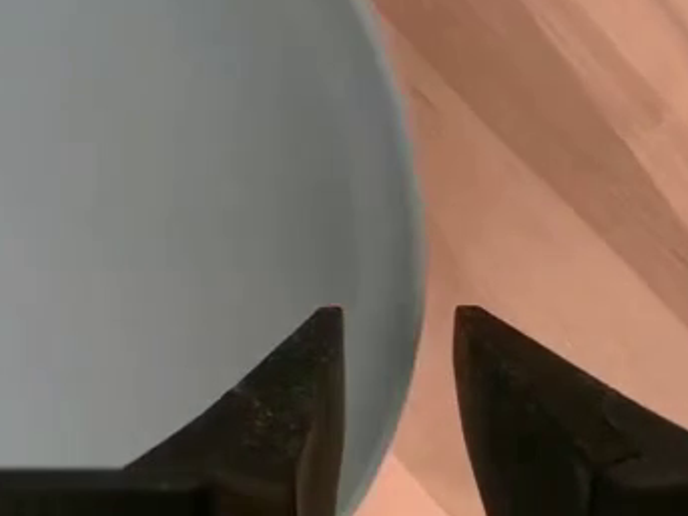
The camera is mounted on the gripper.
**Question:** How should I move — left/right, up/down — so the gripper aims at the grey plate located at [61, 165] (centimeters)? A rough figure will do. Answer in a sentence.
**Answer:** The lateral and vertical move bringing the gripper in line with the grey plate is 8 cm left and 1 cm up.

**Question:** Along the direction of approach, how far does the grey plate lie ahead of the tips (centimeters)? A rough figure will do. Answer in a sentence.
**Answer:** The remaining forward travel before the fingers are even with the grey plate is 5 cm.

